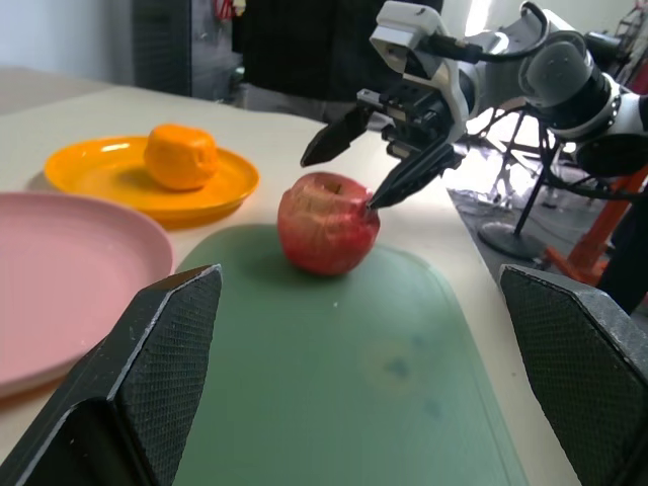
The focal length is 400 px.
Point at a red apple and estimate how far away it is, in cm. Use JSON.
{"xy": [327, 225], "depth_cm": 27.0}
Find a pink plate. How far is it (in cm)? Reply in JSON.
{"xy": [77, 255], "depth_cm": 27.2}
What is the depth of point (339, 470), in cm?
17.9
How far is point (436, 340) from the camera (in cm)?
26.7
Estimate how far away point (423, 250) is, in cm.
37.9
